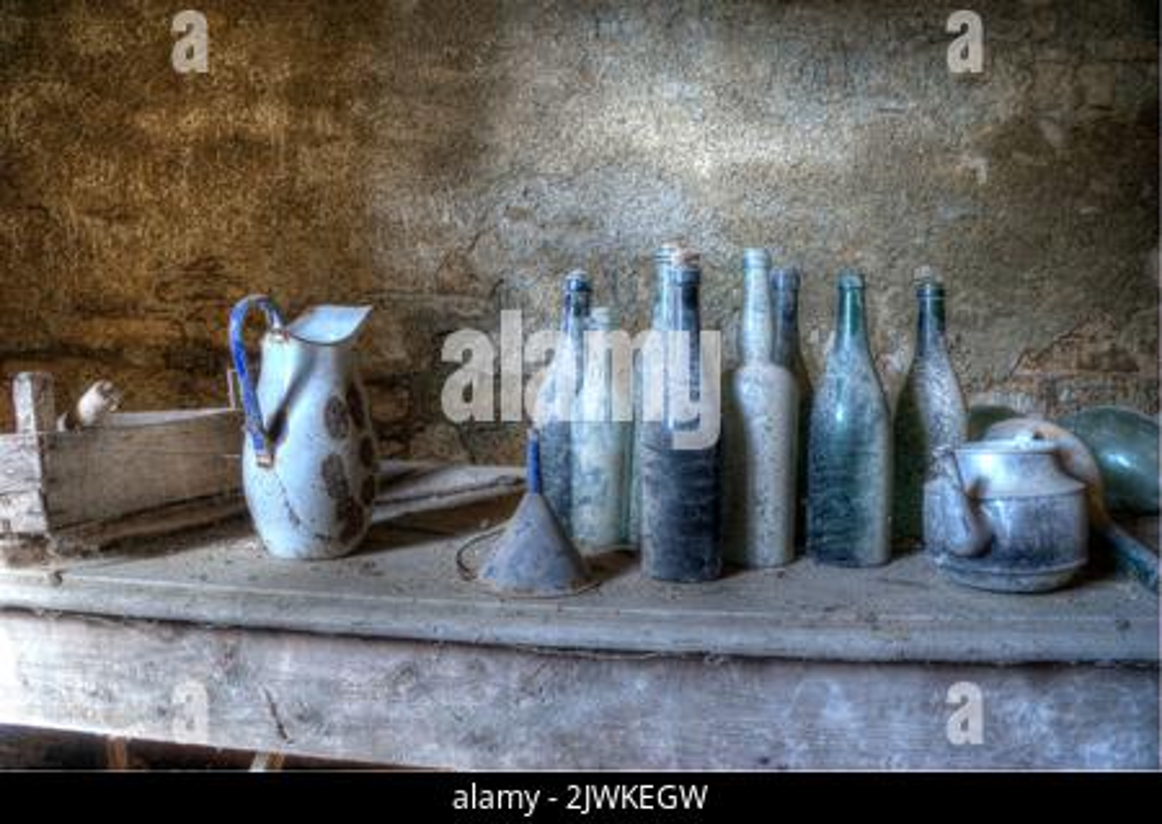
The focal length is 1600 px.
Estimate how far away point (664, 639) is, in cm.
141.2
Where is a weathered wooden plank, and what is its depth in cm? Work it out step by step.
Pixel: (140, 466)
Opposite edges: (47, 486), (238, 442)
Apparent span = √((238 - 47)² + (486 - 442)²) = 196 px
Real span ≈ 20.5 cm
Distance = focal length · real span / apparent span = 1600 · 20.5 / 196 = 167.3 cm
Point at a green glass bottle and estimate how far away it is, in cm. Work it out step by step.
Pixel: (850, 448)
Opposite edges: (850, 272), (850, 564)
Apparent span = 564 - 272 = 292 px
Real span ≈ 28.3 cm
Distance = focal length · real span / apparent span = 1600 · 28.3 / 292 = 155.1 cm
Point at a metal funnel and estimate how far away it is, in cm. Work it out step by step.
Pixel: (535, 546)
Opposite edges: (530, 430), (538, 592)
Apparent span = √((538 - 530)² + (592 - 430)²) = 162 px
Real span ≈ 15.5 cm
Distance = focal length · real span / apparent span = 1600 · 15.5 / 162 = 153.1 cm
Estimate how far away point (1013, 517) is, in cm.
144.5
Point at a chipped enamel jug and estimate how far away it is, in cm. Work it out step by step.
Pixel: (305, 432)
Opposite edges: (298, 319), (316, 556)
Apparent span = √((316 - 298)² + (556 - 319)²) = 238 px
Real span ≈ 23.5 cm
Distance = focal length · real span / apparent span = 1600 · 23.5 / 238 = 158.0 cm
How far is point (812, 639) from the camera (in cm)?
139.9
